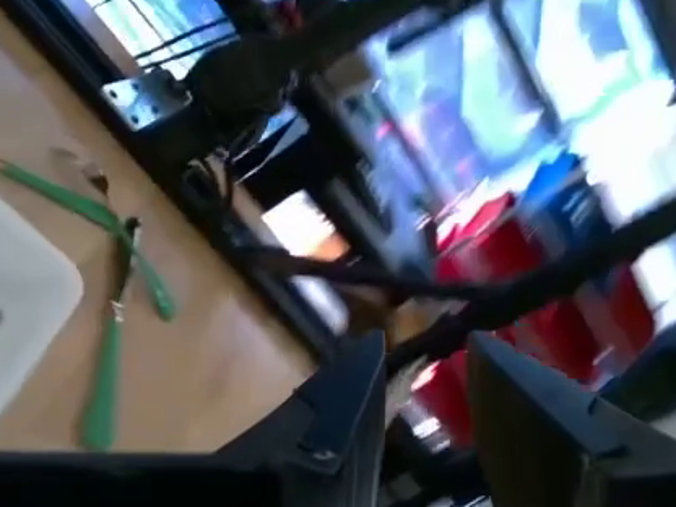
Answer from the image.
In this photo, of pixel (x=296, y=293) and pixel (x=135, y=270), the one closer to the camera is pixel (x=135, y=270).
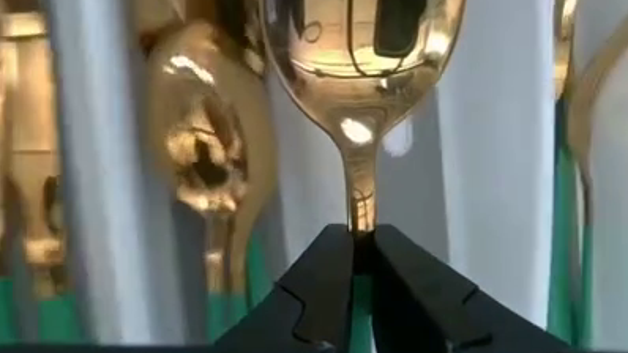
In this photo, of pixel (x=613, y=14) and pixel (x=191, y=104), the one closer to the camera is pixel (x=191, y=104).
